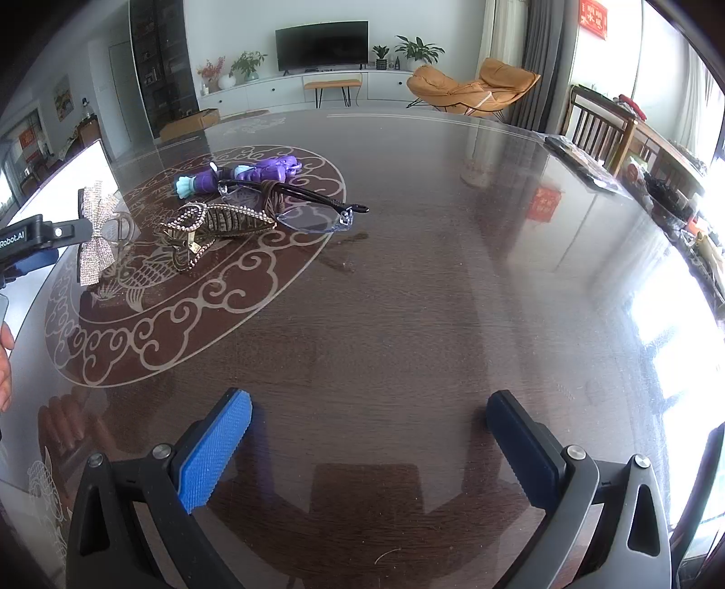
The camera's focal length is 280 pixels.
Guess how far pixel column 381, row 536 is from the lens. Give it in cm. 8
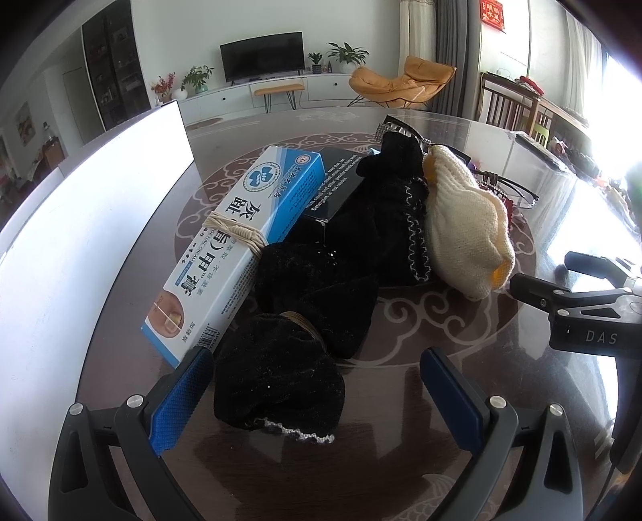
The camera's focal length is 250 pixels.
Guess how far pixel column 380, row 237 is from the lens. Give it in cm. 13
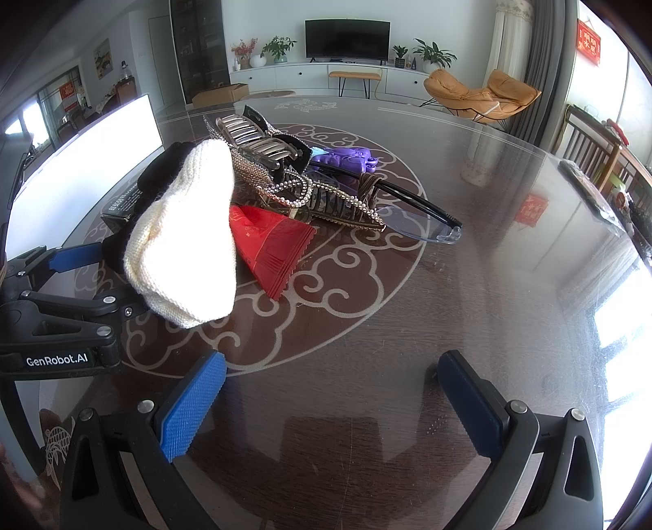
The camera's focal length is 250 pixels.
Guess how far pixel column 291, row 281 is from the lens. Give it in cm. 14
